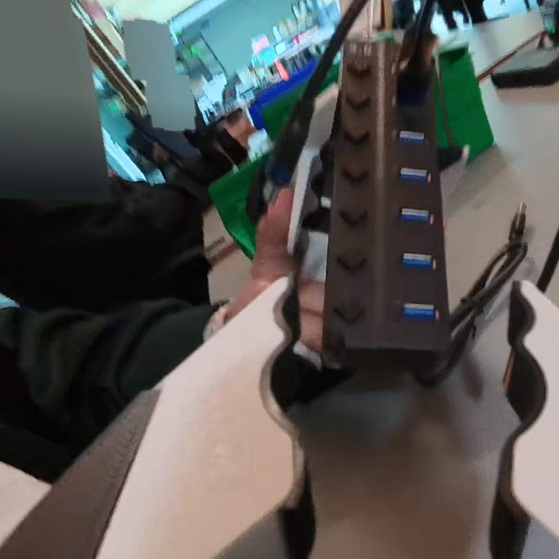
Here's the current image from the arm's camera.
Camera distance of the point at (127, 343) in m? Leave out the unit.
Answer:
0.406
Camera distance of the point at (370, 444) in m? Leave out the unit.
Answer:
0.277
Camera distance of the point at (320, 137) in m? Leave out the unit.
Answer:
0.238
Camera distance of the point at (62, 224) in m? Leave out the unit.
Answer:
1.047
